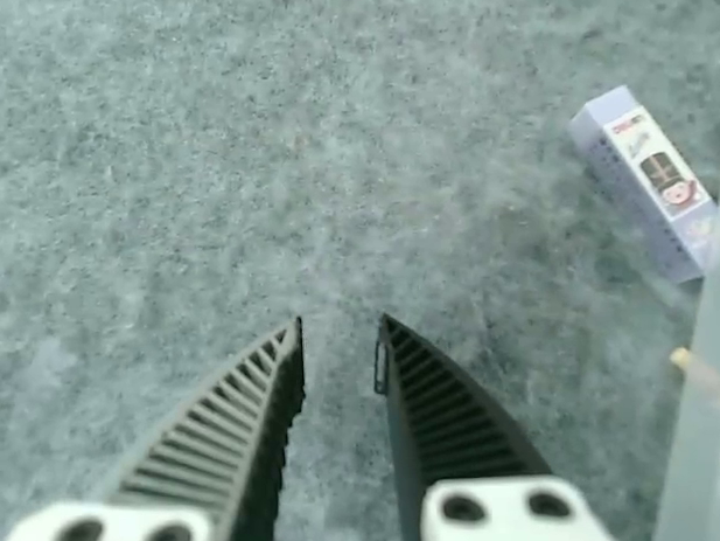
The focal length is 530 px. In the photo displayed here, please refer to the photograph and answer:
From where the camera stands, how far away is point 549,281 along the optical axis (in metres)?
0.167

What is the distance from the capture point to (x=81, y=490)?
15.5 centimetres

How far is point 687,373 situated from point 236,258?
14.1cm

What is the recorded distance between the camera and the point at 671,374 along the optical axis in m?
0.159

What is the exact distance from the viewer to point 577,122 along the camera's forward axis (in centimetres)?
17.4

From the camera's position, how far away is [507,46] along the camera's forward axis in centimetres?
18.7

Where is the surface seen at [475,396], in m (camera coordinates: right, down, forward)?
(0.022, 0.024, 0.101)

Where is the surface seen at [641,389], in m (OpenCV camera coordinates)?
(0.084, 0.036, 0.158)

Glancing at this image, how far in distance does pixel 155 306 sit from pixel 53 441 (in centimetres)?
4.9

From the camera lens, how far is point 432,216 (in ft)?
0.566

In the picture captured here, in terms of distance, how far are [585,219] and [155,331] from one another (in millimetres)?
142

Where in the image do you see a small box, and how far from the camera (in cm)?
(647, 180), 16.1 cm

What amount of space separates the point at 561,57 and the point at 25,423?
21.2 cm

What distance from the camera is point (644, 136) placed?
0.164 m

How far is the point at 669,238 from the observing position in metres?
0.161
